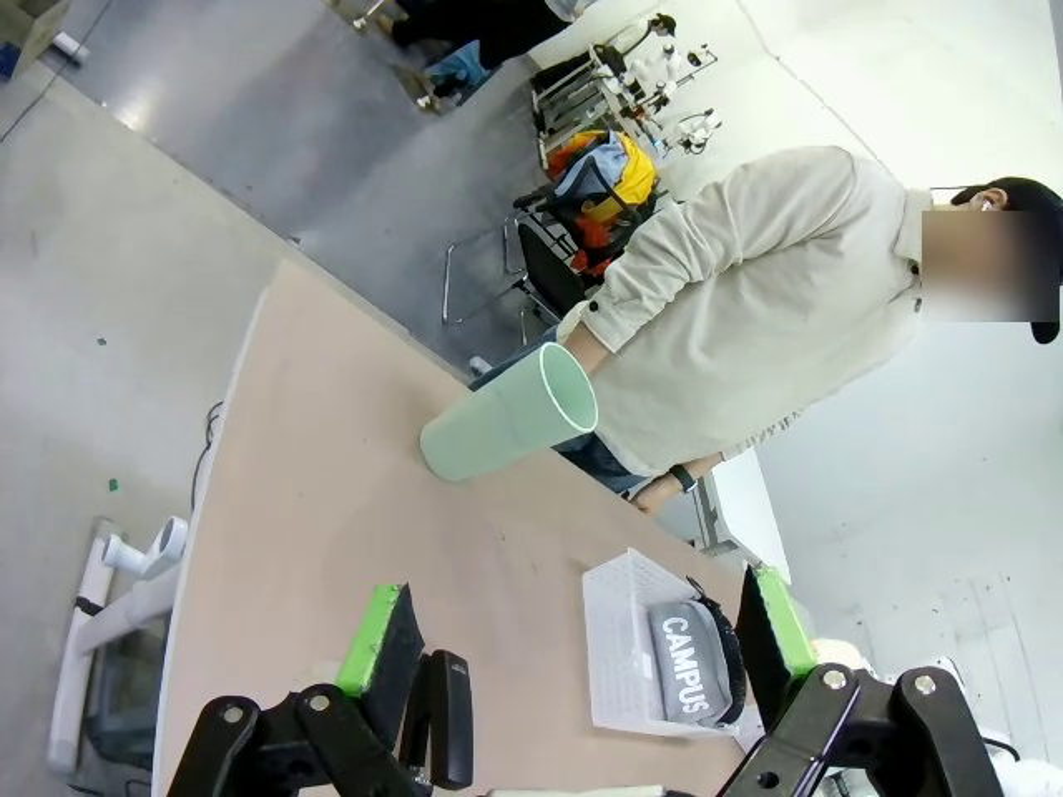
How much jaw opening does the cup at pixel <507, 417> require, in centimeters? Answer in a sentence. The width across the cup at pixel <507, 417> works out to 7cm.
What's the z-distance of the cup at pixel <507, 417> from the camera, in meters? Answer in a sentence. The cup at pixel <507, 417> sits 0.52m from the camera.
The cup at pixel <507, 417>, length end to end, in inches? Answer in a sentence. Along its longest axis, the cup at pixel <507, 417> measures 7in.
